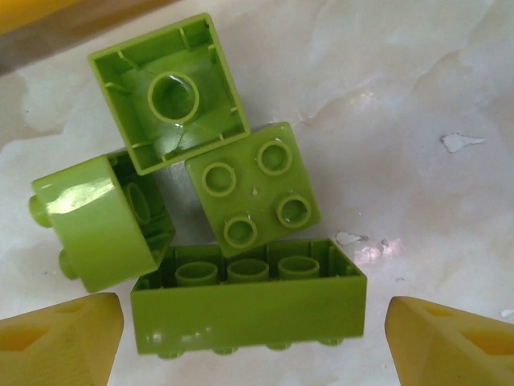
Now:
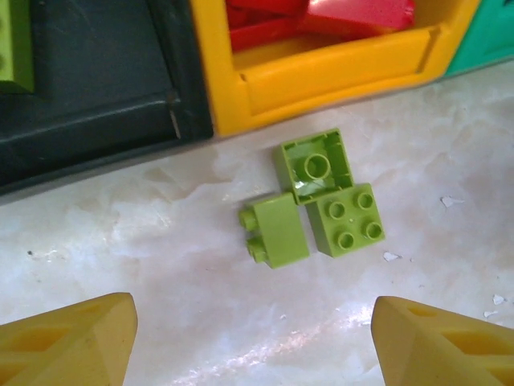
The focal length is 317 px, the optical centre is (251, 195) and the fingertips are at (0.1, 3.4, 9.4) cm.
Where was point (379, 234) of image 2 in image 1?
[304, 215]
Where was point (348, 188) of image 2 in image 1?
[236, 136]
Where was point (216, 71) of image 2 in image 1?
out of view
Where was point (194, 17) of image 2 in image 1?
out of view
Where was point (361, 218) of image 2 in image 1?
[270, 189]
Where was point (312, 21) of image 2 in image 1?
out of view
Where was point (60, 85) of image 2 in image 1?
out of view
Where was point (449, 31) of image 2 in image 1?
out of view
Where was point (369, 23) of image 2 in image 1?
out of view
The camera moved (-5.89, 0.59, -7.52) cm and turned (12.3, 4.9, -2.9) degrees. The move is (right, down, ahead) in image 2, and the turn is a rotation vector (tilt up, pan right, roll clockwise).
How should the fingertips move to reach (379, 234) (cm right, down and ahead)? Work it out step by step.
Match in image 1: (304, 215)
Lens distortion: small
Corrected for the turn = (304, 215) rotated by (-12.3, -4.9, 2.9) degrees = (275, 287)
Disparity in x = 275 − 379 = -104 px
Pixels from centre = 275 − 251 = 24 px
Depth = (focal length × move right − pixels from centre × move ahead) ÷ disparity = (317 × (-5.89) − 24 × (-7.52)) ÷ (-104) = (-1867.13 − (-180.48)) ÷ (-104) = -1686.65 ÷ (-104) = 16.2 cm
Right of the camera = (x − centre x) × depth ÷ focal length = (379 − 251) × 16.2 ÷ 317 = 6.5 cm
Down from the camera = (y − centre y) × depth ÷ focal length = (234 − 195) × 16.2 ÷ 317 = 2.0 cm
From the fingertips = (right, down, depth) − fingertips = (6.5, 2.0, 16.2) − (0.1, 3.4, 9.4) = (6.4, -1.4, 6.8) cm
Between the fingers? no
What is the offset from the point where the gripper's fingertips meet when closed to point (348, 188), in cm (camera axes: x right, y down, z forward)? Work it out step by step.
Match in image 1: (236, 136)
Lens distortion: small
Corrected for the turn = (236, 136) rotated by (-12.3, -4.9, 2.9) degrees = (210, 203)
Disparity in x = 210 − 348 = -138 px
Pixels from centre = 210 − 251 = -41 px
Depth = (focal length × move right − pixels from centre × move ahead) ÷ disparity = (317 × (-5.89) − (-41) × (-7.52)) ÷ (-138) = (-1867.13 − 308.32) ÷ (-138) = -2175.45 ÷ (-138) = 15.8 cm
Right of the camera = (x − centre x) × depth ÷ focal length = (348 − 251) × 15.8 ÷ 317 = 4.8 cm
Down from the camera = (y − centre y) × depth ÷ focal length = (188 − 195) × 15.8 ÷ 317 = -0.3 cm
From the fingertips = (right, down, depth) − fingertips = (4.8, -0.3, 15.8) − (0.1, 3.4, 9.4) = (4.7, -3.7, 6.4) cm
Between the fingers? no
